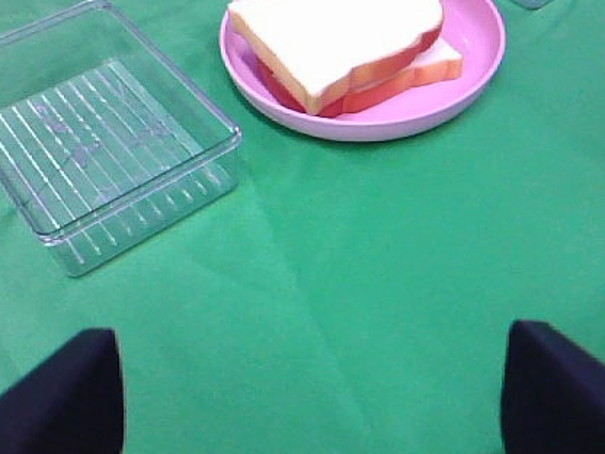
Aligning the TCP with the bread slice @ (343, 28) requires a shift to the right.
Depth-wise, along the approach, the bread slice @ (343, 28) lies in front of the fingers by 419 millimetres.
